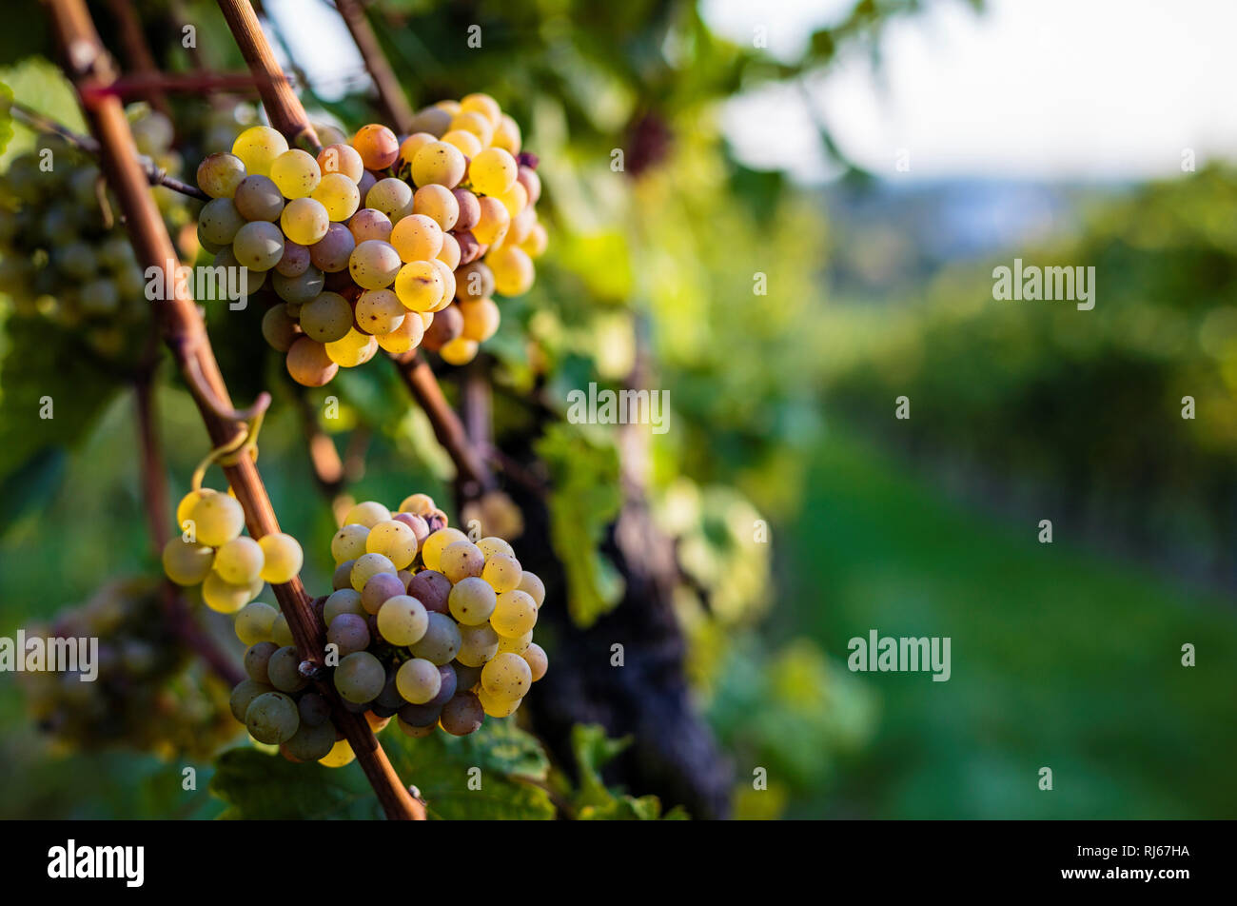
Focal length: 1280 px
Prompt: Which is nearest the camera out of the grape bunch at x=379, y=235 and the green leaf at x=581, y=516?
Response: The grape bunch

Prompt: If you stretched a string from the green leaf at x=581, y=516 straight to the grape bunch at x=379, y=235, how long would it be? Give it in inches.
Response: Approx. 8.9 inches

